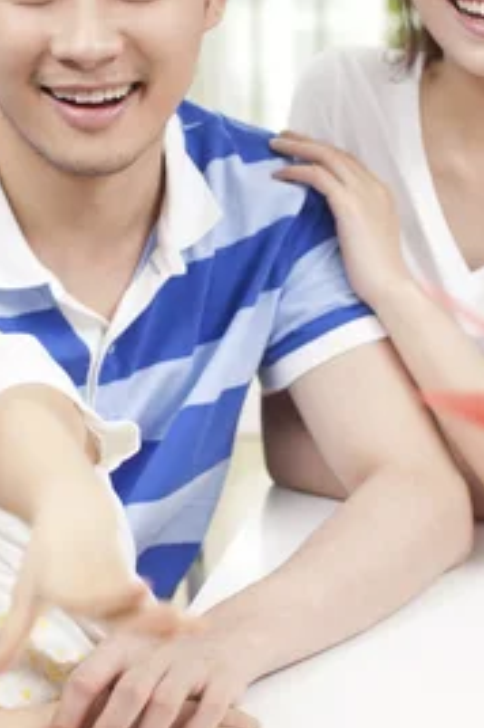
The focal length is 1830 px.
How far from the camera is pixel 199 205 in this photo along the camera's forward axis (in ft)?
4.67

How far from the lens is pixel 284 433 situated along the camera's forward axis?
1.49 meters

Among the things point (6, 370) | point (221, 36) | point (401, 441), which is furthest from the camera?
point (221, 36)

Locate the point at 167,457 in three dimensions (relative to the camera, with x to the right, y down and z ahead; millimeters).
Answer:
(-58, 73, 1430)

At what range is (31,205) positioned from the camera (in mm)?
1411

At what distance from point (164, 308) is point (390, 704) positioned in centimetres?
44

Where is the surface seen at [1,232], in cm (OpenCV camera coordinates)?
(-18, -10, 138)

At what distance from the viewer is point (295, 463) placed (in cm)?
149

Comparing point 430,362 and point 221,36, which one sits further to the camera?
point 221,36

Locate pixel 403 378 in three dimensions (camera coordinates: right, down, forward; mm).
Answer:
(122, 11, 1400)

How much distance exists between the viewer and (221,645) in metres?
1.09

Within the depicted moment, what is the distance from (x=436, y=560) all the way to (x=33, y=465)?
1.43ft

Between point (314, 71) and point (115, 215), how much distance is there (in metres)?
0.35

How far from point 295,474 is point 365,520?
240mm

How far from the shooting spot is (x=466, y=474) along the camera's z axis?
1.41 meters

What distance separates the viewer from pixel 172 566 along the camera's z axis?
1530 mm

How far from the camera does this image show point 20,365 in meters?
1.01

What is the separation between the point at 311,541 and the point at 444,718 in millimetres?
220

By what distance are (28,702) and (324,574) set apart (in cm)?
22

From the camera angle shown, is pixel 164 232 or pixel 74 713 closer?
pixel 74 713

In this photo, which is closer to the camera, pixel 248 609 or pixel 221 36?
pixel 248 609

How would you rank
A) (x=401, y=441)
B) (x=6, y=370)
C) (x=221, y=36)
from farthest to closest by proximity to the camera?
(x=221, y=36)
(x=401, y=441)
(x=6, y=370)

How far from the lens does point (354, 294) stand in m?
1.44
